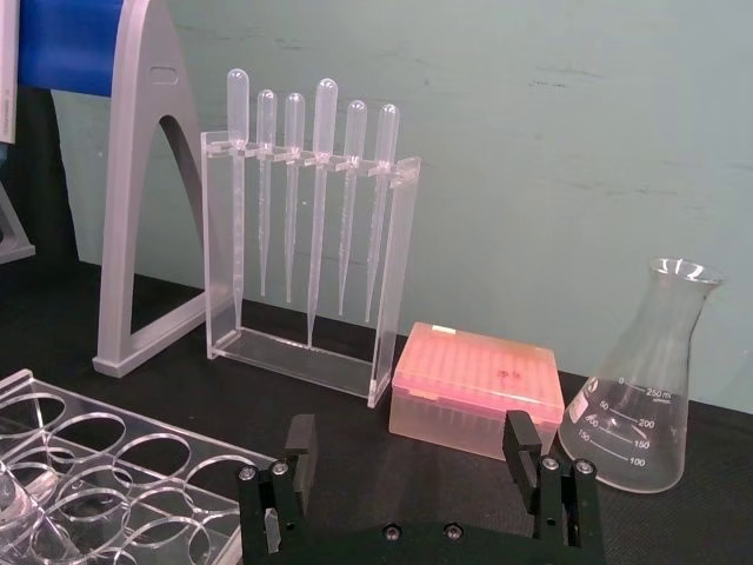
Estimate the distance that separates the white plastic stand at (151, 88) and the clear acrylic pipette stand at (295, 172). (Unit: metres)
0.122

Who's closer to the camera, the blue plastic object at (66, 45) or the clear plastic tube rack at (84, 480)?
clear plastic tube rack

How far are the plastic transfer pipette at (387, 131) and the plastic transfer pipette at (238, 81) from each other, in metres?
0.117

